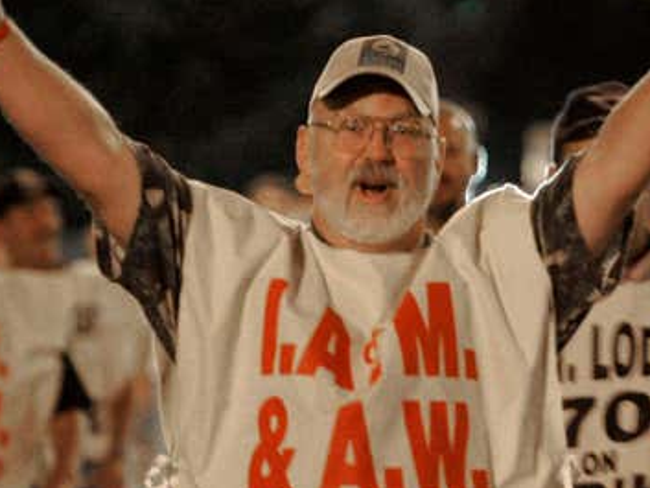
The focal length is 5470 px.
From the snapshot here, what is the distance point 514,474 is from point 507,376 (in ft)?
0.58

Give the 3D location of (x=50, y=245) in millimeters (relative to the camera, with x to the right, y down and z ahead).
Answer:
(-1137, 8, 22658)

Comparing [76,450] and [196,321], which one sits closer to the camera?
[196,321]

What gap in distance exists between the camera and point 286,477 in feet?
32.0

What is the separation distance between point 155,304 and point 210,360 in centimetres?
19

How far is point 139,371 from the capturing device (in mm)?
25123

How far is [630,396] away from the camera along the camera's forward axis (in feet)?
44.0

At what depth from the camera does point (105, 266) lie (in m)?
9.90

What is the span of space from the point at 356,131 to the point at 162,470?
2.93 ft

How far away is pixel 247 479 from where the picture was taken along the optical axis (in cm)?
976

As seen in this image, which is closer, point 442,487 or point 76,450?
point 442,487

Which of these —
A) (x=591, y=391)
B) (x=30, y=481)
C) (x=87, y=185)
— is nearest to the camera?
(x=87, y=185)

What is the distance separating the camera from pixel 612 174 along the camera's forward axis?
944cm

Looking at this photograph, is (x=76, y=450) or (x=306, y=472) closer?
(x=306, y=472)

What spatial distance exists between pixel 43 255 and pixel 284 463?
1287cm

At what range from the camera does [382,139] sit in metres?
10.0

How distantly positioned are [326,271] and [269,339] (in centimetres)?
23

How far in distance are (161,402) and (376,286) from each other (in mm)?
510

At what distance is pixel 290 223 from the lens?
10282 mm

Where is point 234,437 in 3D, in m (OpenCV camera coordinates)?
(-0.16, 0.35, 9.80)

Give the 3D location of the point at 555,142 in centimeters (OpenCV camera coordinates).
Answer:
(60, -26, 1422)

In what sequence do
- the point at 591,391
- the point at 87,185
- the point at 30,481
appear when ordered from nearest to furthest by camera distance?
the point at 87,185 < the point at 591,391 < the point at 30,481

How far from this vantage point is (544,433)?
391 inches
